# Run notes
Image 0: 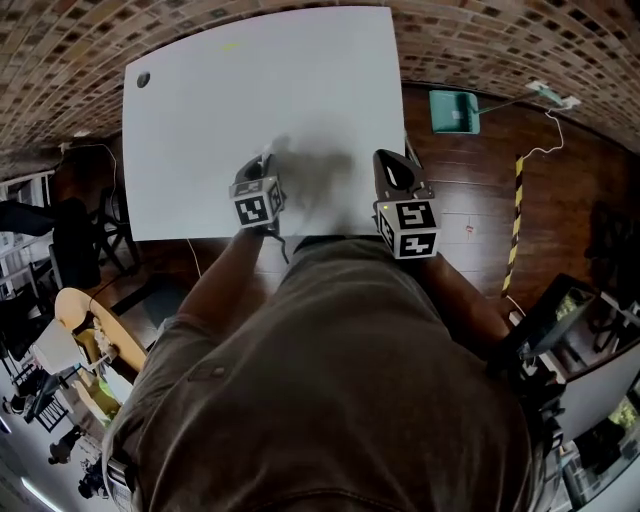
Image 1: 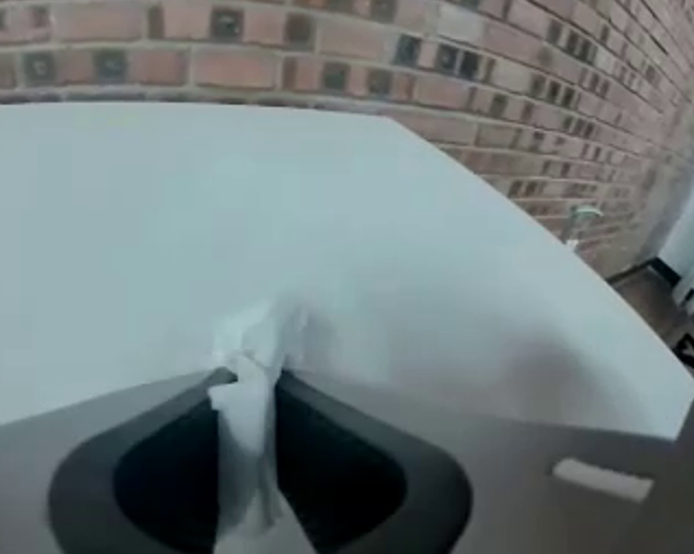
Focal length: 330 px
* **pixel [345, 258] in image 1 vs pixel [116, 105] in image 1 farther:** Pixel [116, 105] in image 1
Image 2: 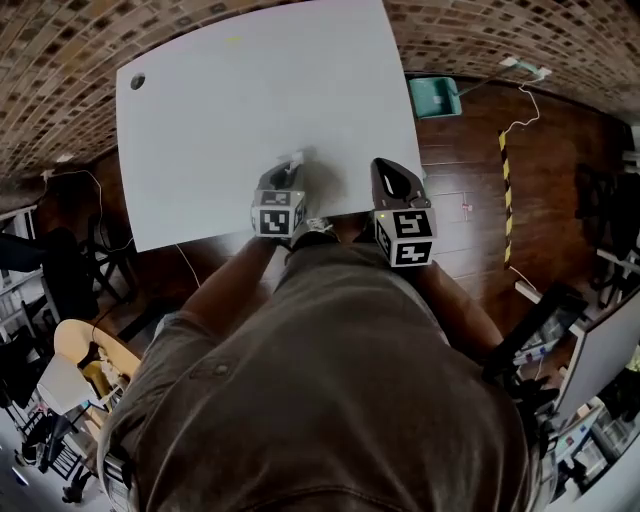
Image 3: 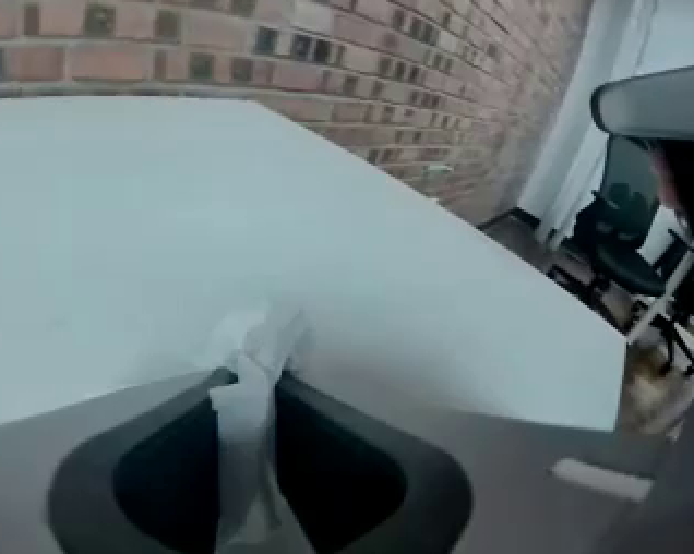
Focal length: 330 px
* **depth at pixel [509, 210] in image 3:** 2835 millimetres
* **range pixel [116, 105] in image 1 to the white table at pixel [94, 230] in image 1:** 266 millimetres
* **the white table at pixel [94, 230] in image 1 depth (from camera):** 162 millimetres
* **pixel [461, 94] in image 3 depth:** 1079 millimetres
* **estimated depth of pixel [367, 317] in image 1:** 185 millimetres
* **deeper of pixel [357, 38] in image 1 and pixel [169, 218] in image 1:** Pixel [357, 38] in image 1
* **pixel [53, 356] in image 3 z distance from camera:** 100 millimetres
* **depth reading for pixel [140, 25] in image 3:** 307 millimetres
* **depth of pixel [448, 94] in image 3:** 1017 millimetres
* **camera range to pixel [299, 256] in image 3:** 215 millimetres
